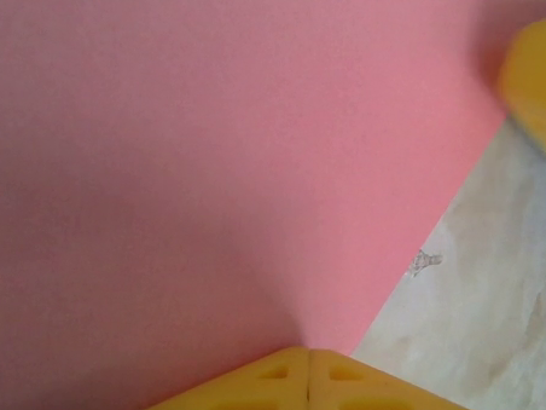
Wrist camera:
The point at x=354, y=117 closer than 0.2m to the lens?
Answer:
Yes
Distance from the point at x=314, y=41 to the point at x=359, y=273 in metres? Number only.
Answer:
0.048
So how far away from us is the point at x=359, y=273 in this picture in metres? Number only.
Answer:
0.100
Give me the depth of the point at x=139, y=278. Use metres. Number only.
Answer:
0.072
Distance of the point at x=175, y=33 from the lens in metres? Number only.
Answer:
0.067
